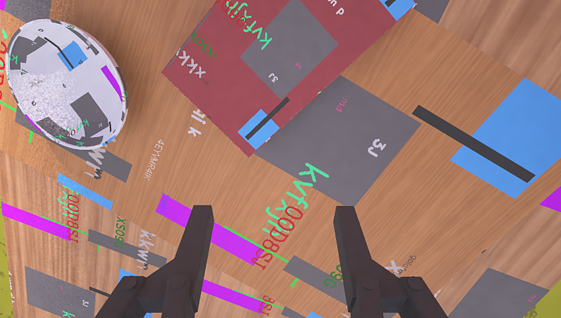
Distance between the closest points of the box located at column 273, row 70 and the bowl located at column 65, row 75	31mm
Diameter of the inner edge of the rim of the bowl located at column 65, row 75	93mm
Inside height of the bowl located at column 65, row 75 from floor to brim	18mm
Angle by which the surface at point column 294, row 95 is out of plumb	90°
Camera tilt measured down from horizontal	63°
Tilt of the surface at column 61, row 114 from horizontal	34°
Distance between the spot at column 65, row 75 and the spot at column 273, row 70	173mm
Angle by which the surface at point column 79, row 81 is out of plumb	90°
